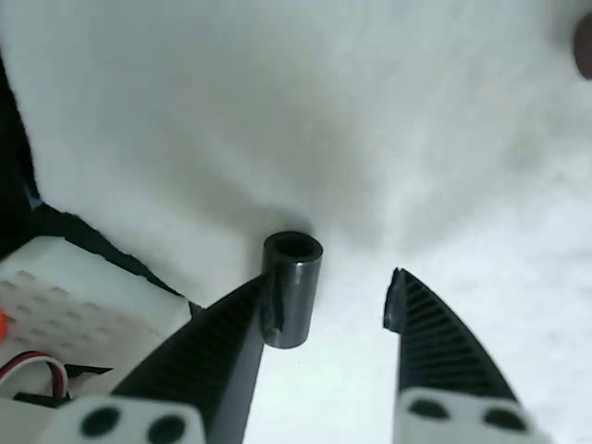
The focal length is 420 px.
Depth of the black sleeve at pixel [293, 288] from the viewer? 12 cm
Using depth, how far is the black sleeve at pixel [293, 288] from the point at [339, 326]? 4 cm
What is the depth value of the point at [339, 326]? 15 cm
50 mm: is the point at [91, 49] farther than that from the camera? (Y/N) Y
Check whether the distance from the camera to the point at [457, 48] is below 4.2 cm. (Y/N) N
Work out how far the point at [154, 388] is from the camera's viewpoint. 8 cm
